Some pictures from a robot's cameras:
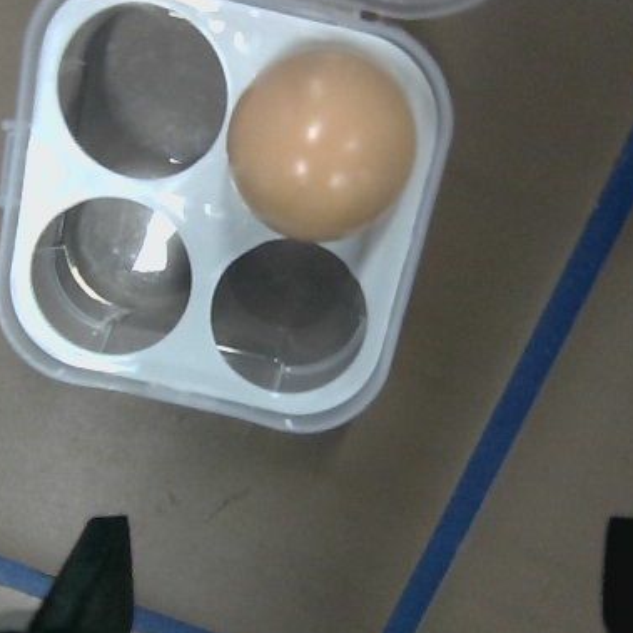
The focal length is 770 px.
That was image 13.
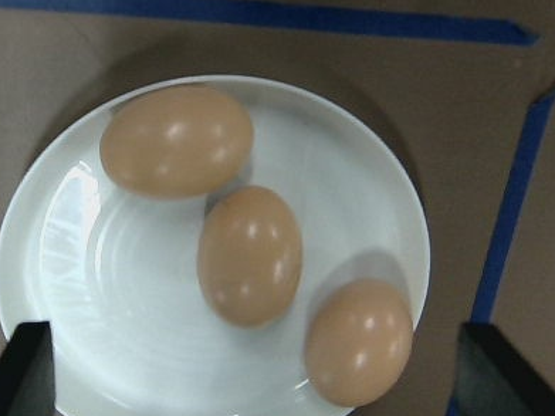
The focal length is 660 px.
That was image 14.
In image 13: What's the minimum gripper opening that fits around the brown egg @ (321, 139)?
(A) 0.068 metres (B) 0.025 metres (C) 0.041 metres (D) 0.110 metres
C
